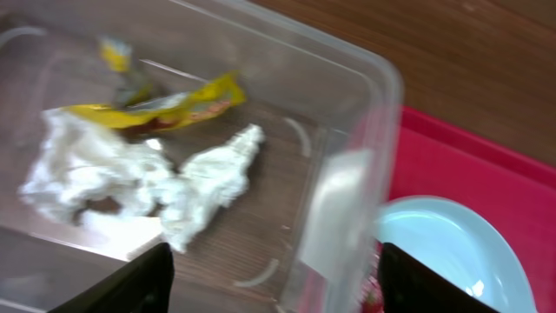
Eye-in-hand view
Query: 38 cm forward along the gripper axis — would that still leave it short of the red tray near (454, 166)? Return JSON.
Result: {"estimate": false}
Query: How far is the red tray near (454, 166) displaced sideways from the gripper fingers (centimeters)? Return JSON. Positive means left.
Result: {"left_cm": -17.1}
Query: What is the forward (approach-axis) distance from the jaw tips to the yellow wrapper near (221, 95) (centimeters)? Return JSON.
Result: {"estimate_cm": 14.2}
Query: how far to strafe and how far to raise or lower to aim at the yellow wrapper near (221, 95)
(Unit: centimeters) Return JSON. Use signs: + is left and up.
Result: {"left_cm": 4.3, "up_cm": 2.0}
